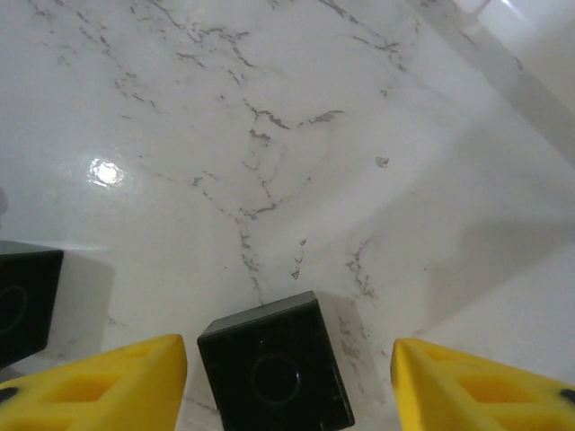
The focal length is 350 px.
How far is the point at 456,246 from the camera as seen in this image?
0.110 meters

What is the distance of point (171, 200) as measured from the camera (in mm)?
112

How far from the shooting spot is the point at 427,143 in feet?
0.363

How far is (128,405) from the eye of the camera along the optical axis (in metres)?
0.063

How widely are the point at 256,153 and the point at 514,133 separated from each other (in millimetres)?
82

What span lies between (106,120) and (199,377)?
0.087m

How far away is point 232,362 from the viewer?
89mm

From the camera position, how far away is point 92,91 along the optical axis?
0.371 ft

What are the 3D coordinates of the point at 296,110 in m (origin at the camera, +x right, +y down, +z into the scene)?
(0.003, -0.034, 0.112)

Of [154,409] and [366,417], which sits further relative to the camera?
[366,417]

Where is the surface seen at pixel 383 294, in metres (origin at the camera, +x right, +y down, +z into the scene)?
(0.030, 0.024, 0.110)

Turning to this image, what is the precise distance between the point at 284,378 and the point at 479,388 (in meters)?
0.044

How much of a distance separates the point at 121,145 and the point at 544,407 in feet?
0.404

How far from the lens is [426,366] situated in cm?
7.2

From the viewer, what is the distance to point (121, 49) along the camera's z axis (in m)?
0.113

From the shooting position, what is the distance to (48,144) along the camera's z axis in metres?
0.113

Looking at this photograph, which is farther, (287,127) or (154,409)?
(287,127)

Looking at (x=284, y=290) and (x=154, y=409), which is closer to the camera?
(x=154, y=409)

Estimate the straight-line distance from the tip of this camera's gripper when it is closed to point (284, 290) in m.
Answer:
0.022

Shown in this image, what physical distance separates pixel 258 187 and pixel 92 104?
0.197ft

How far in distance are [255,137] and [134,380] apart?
7.5 centimetres

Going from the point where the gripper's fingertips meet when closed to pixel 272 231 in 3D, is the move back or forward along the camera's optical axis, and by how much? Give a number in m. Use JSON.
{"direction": "forward", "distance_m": 0.018}

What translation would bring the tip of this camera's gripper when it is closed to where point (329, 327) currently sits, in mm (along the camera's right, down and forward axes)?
(12, -2, 17)

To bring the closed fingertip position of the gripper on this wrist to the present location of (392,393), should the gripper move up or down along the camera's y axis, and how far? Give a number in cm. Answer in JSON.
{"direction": "down", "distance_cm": 1.8}

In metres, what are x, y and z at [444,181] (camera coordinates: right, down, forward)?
(0.049, -0.012, 0.110)
